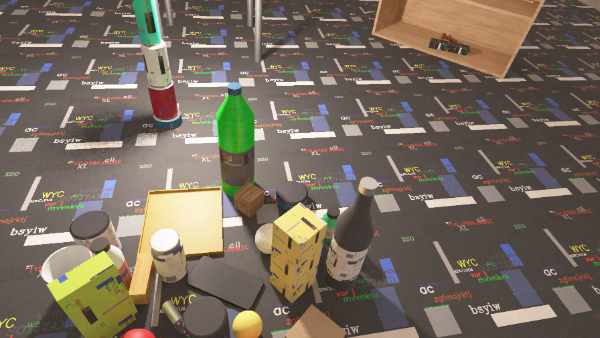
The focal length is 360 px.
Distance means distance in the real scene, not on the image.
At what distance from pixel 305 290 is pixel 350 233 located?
0.20 meters

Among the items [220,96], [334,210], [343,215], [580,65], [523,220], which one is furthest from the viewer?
[580,65]

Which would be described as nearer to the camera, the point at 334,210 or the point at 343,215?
the point at 343,215

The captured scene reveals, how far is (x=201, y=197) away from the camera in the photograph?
3.090 ft

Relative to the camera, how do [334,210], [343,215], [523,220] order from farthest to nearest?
[523,220] → [334,210] → [343,215]

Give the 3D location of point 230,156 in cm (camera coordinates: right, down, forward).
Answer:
(-16.7, -3.0, 86.1)

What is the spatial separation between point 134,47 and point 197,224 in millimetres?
1016

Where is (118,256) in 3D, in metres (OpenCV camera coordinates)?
(-0.342, 0.164, 0.672)

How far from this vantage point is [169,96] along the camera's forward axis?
3.528 feet

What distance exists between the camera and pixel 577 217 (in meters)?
1.02

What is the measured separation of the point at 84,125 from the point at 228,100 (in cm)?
60.9

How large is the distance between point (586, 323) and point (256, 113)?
1050 mm

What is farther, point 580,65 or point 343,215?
point 580,65

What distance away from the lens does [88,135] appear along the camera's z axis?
108.3 cm

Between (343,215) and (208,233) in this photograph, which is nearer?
(343,215)

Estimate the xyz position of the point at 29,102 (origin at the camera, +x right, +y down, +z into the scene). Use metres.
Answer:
(-0.893, -0.220, 1.177)

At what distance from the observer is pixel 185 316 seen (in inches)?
22.25

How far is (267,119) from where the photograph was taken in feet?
4.02

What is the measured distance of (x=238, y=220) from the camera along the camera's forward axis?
2.960 feet

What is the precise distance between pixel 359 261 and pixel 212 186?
46.5 cm

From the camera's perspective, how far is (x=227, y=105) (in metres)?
0.79

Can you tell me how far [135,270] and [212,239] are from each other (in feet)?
0.58

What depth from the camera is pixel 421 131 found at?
126.0 cm
